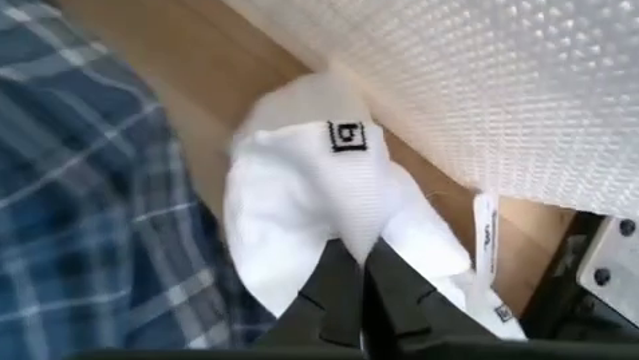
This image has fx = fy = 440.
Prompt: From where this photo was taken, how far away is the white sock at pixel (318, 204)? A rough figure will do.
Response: 0.11 m

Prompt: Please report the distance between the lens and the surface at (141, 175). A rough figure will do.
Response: 0.14 m

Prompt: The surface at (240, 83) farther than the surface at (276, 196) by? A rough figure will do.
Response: 0.08 m

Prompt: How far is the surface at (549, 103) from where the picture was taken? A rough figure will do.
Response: 0.12 m

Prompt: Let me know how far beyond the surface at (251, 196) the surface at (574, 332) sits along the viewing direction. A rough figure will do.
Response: 0.10 m

